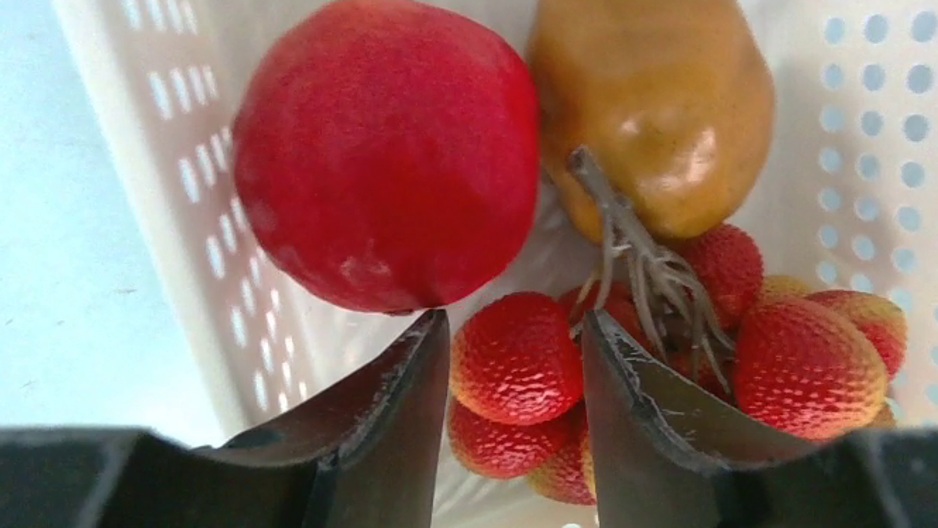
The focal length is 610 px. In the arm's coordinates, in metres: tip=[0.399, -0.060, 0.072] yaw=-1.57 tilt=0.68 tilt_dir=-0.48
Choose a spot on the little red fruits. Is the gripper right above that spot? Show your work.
Little red fruits: at (518, 356)
Where the gripper would land: (491, 303)
Error right in the image ≈ 0.005 m
Error up in the image ≈ -0.013 m
Image right, in the arm's axes = (cos(yaw), sin(yaw)) = (cos(-1.57), sin(-1.57)) = (0.001, -1.000)
Image up, in the arm's axes = (-sin(yaw), cos(yaw)) = (1.000, 0.001)
Move = error right × image right + error up × image up = 0.005 × (0.001, -1.000) + (-0.013) × (1.000, 0.001) = (-0.013, -0.005) m
New position = tip + move = (0.399, -0.060) + (-0.013, -0.005) = (0.386, -0.065) m
Distance to move = √((-0.013)² + (-0.005)²) = 0.014 m
Lined up (within 0.02 m)? 0.014 < 0.02, so yes
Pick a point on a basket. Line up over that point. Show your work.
Basket: at (906, 95)
Where the gripper would land: (491, 303)
Error right in the image ≈ 0.131 m
Error up in the image ≈ 0.054 m
Image right, in the arm's axes = (cos(yaw), sin(yaw)) = (cos(-1.57), sin(-1.57)) = (0.001, -1.000)
Image up, in the arm's axes = (-sin(yaw), cos(yaw)) = (1.000, 0.001)
Move = error right × image right + error up × image up = 0.131 × (0.001, -1.000) + 0.054 × (1.000, 0.001) = (0.054, -0.131) m
New position = tip + move = (0.399, -0.060) + (0.054, -0.131) = (0.453, -0.191) m
Distance to move = √(0.054² + (-0.131)²) = 0.142 m
Lined up already (within 0.02 m)? 0.142 ≥ 0.02, so no
